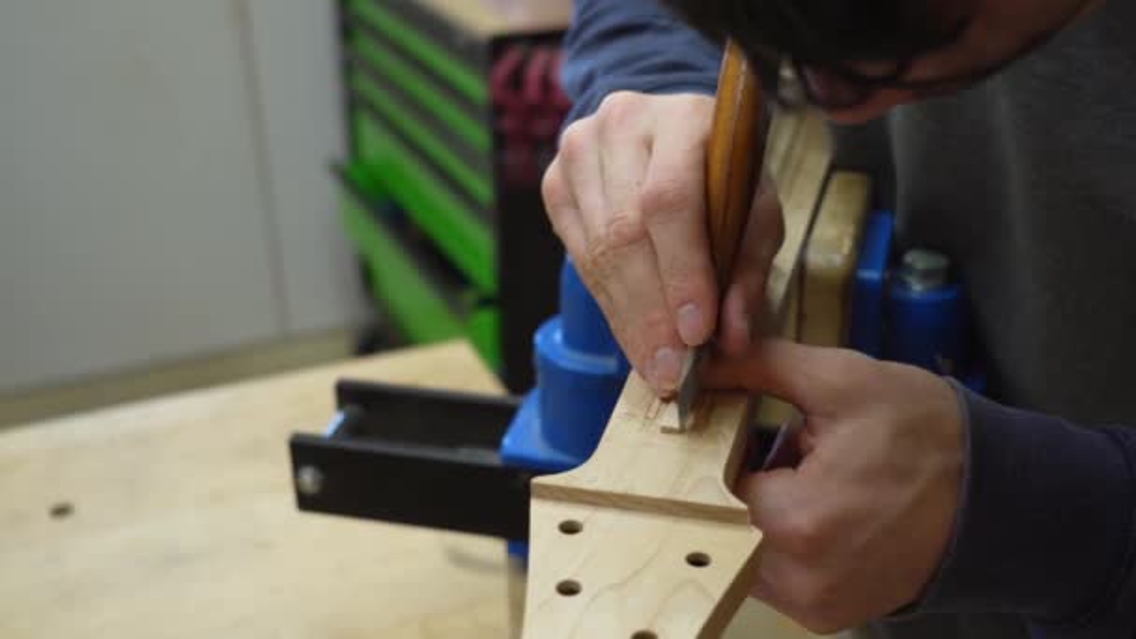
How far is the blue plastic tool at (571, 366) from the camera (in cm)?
60.8
